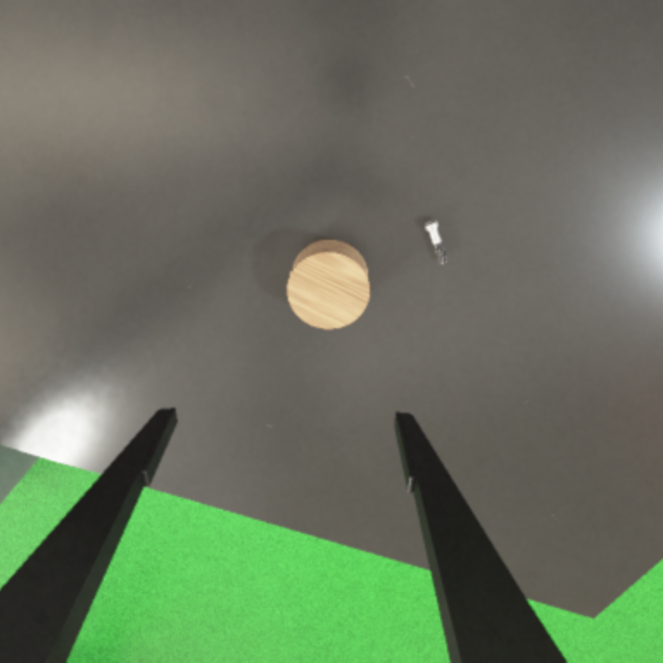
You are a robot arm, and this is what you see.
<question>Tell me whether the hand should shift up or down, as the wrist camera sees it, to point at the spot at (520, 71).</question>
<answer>Should be up.</answer>
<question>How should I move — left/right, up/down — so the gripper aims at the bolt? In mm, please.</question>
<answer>Go 76 mm right and 12 mm up.</answer>
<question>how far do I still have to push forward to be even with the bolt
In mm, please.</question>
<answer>146 mm.</answer>
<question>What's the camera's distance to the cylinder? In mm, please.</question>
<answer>About 258 mm.</answer>
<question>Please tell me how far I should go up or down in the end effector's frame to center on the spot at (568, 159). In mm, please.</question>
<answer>Move 55 mm up.</answer>
